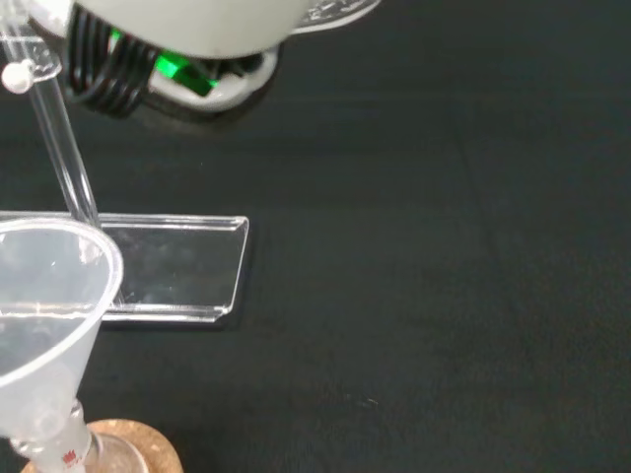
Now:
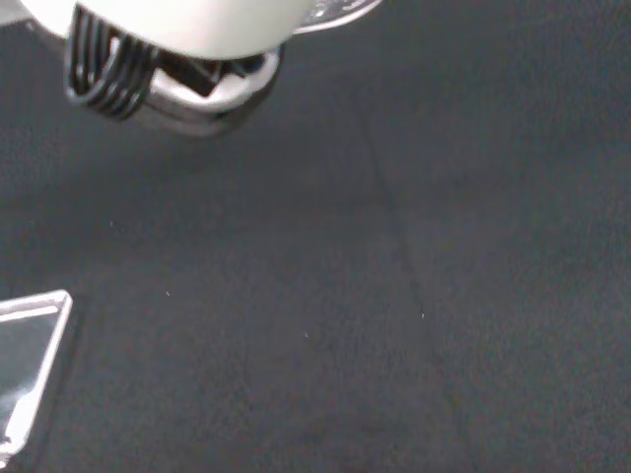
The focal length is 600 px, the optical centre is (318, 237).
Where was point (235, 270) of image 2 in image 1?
[371, 227]
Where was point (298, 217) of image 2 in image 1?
[417, 200]
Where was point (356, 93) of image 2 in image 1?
[459, 119]
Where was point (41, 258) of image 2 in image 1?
[221, 191]
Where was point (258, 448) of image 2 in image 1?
[398, 338]
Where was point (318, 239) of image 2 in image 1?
[433, 219]
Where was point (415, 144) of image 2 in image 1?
[506, 166]
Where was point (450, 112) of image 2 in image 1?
[533, 149]
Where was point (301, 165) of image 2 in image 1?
[417, 164]
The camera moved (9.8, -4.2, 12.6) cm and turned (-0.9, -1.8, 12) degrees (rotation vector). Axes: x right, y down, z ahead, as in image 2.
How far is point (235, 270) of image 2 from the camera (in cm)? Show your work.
In image 1: (371, 227)
Lens distortion: small
Without the rotation = (371, 227) rotated by (0.9, 1.8, -12) degrees = (386, 205)
Shift in x = 386 - 235 = 151 px
Pixels from centre = 386 - 318 = 68 px
Depth = (focal length * move right - pixels from centre * move ahead) / shift = (600 * 9.8 - 68 * 12.6) / 151 = (5880 - 856.8) / 151 = 5023.2 / 151 = 33.3 cm
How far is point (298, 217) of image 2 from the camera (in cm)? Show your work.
In image 1: (417, 200)
Lens distortion: small
Without the rotation = (417, 200) rotated by (0.9, 1.8, -12) degrees = (426, 168)
Shift in x = 426 - 298 = 128 px
Pixels from centre = 426 - 318 = 108 px
Depth = (focal length * move right - pixels from centre * move ahead) / shift = (600 * 9.8 - 108 * 12.6) / 128 = (5880 - 1360.8) / 128 = 4519.2 / 128 = 35.3 cm
